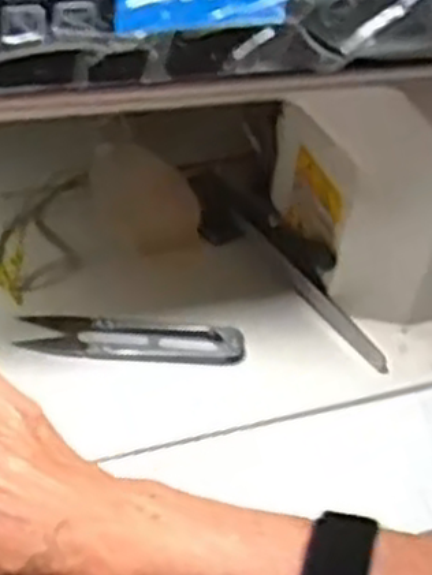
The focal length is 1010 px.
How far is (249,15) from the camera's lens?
1.081 ft

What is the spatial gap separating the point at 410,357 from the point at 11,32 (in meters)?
0.241

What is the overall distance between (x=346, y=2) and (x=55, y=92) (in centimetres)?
10.0

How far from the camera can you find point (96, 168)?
51.7 cm

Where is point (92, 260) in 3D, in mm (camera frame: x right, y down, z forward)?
(-61, -13, 491)

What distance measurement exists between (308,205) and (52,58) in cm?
18.7

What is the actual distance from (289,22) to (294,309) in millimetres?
166

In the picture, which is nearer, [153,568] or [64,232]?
[153,568]

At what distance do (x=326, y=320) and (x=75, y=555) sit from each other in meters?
0.189

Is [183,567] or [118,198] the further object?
[118,198]

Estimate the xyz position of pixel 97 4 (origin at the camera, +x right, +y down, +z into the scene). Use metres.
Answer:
(-0.036, -0.086, 0.310)

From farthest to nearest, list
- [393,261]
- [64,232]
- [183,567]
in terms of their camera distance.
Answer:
[64,232], [393,261], [183,567]

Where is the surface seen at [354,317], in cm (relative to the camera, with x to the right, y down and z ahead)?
(6.3, 1.4, 47.3)

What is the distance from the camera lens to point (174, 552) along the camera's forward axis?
0.314 meters

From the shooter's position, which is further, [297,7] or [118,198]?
[118,198]

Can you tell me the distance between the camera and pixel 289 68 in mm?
348

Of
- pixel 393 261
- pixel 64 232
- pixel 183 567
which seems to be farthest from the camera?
pixel 64 232

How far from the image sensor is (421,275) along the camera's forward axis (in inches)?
18.08

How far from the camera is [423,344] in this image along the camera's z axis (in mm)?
467

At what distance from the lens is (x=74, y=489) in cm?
33.7

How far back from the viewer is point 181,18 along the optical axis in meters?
0.326

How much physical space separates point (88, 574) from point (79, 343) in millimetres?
145

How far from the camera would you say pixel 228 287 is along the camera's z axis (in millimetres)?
486
